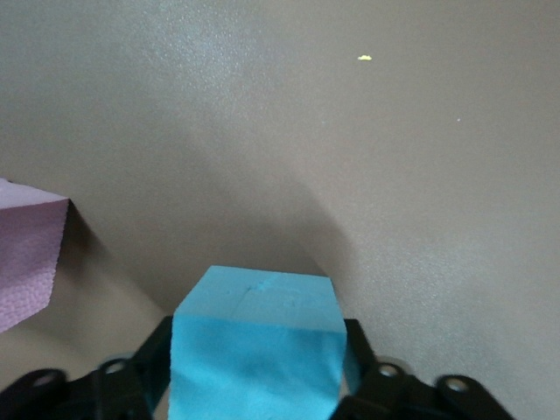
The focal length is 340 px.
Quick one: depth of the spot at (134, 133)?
16.7 cm
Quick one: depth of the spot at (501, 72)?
16.0 cm
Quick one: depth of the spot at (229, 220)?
17.2 cm
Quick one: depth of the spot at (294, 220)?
17.1 cm
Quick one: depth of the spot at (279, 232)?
17.2 cm
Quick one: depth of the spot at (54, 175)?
17.1 cm
